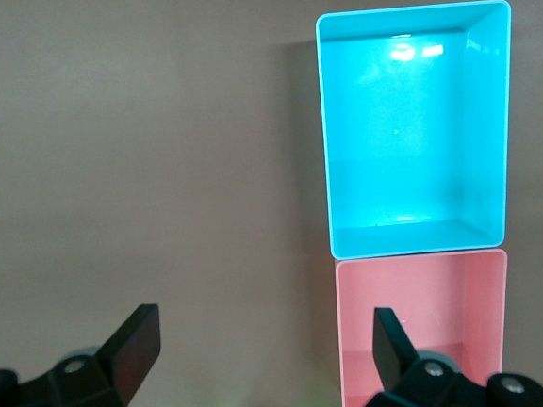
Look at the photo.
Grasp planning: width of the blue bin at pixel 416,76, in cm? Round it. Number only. 25
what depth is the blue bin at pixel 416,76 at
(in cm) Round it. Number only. 56
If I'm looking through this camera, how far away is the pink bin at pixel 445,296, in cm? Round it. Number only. 63
